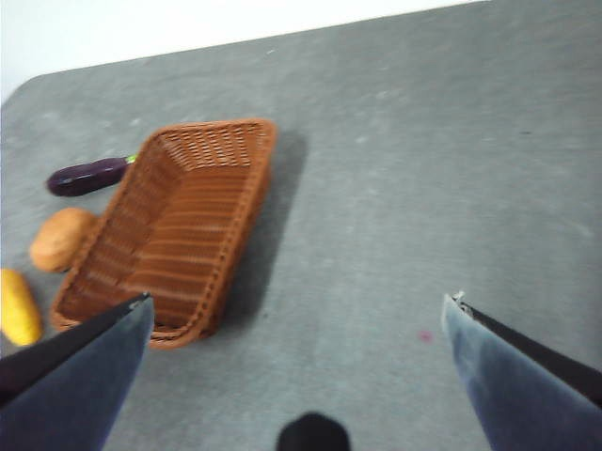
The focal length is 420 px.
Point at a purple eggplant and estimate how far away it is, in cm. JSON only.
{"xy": [87, 175], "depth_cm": 60.4}
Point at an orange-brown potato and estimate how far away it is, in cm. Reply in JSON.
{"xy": [61, 239], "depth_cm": 51.8}
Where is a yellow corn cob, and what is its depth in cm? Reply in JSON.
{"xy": [19, 307], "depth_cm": 49.7}
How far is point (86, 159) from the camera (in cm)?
68.8
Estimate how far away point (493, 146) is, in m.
0.47
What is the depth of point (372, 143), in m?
0.53
